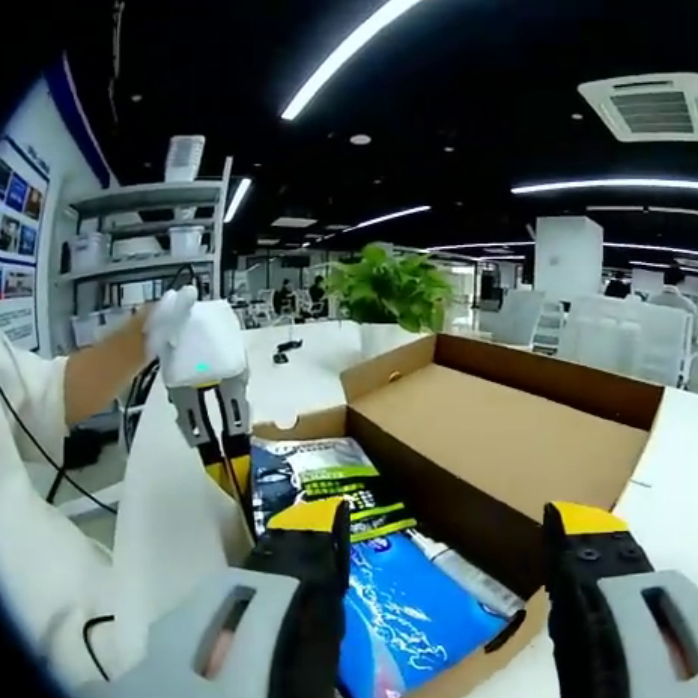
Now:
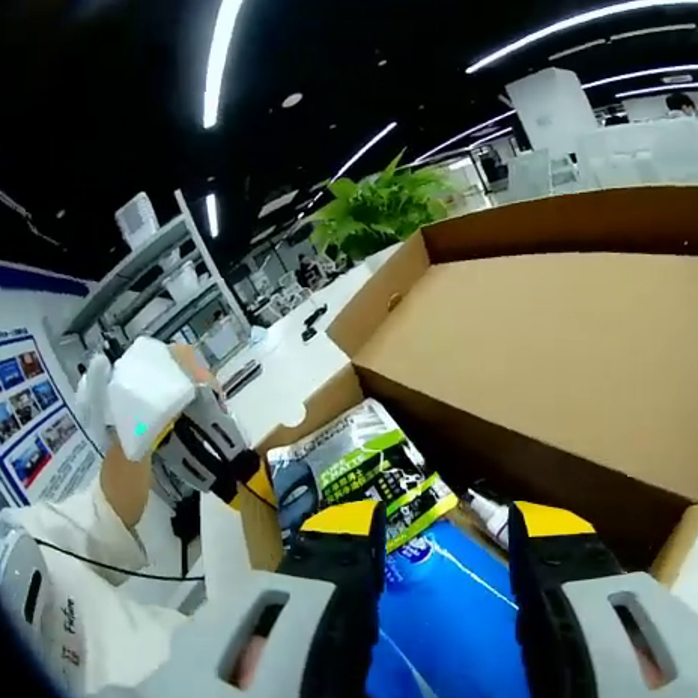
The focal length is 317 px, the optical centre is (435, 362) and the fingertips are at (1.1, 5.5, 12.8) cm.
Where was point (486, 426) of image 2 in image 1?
[452, 480]
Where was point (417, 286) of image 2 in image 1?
[417, 374]
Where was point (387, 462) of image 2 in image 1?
[362, 485]
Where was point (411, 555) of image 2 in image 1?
[375, 548]
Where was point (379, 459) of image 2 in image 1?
[355, 481]
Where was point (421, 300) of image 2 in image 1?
[418, 385]
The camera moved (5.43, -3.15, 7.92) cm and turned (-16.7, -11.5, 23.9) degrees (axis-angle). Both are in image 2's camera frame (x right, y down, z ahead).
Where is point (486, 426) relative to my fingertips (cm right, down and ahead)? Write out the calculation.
Same point in image 1: (452, 480)
Lens distortion: too large to triangulate
Estimated depth: about 15.6 cm
Right of the camera = (x - centre x) * depth / focal length = (486 - 435) * 15.6 / 317 = 2.5 cm
Down from the camera = (y - centre y) * depth / focal length = (426 - 362) * 15.6 / 317 = 3.1 cm
From the fingertips = (right, down, depth) - fingertips = (2.5, 3.1, 15.6) - (1.1, 5.5, 12.8) = (1.4, -2.4, 2.8) cm
Between the fingers? no
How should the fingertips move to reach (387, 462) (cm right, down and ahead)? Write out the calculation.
Same point in image 1: (362, 485)
Lens distortion: small
Without the rotation = (362, 485) rotated by (16.7, 11.5, -23.9) degrees = (461, 393)
Shift in x = 461 - 387 = 74 px
Pixels from centre = 461 - 435 = 26 px
Depth = (focal length * move right - pixels from centre * move ahead) / shift = (317 * 5.43 - 26 * 7.92) / 74 = (1721.31 - 205.92) / 74 = 1515.39 / 74 = 20.5 cm
Right of the camera: about -3.2 cm
Down from the camera: about 6.7 cm
From the fingertips = (right, down, depth) - fingertips = (-3.2, 6.7, 20.5) - (1.1, 5.5, 12.8) = (-4.3, 1.2, 7.7) cm
Between the fingers? no
